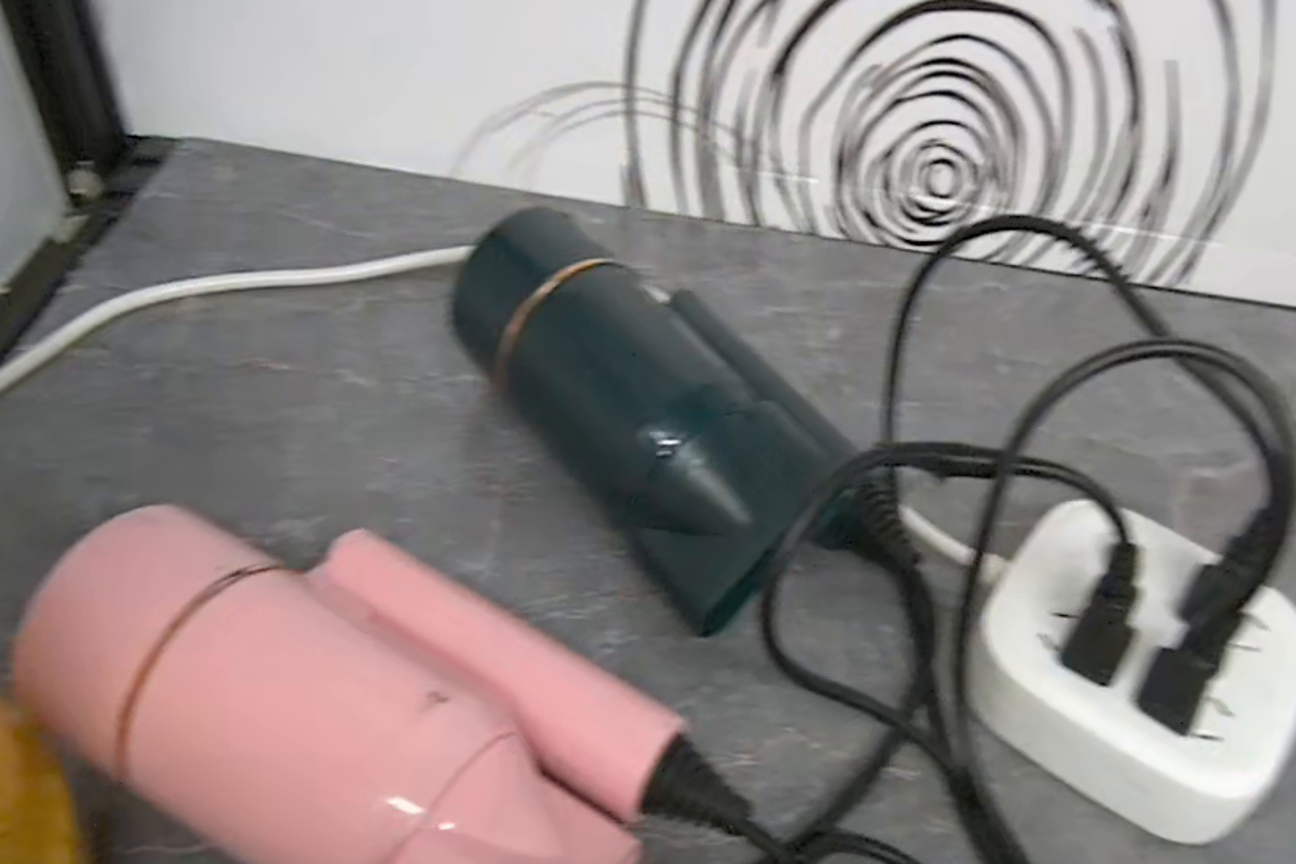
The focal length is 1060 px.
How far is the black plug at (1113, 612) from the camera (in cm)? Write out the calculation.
Physical span: about 3.8 cm
Edges: (1081, 677), (1138, 563)
Span in the image = sqrt((1138 - 1081)^2 + (677 - 563)^2) = 127 px
Depth = focal length * physical span / span in the image = 1060 * 3.8 / 127 = 31.7 cm
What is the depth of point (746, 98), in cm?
53.5
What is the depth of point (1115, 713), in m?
0.325
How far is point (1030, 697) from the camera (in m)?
0.331
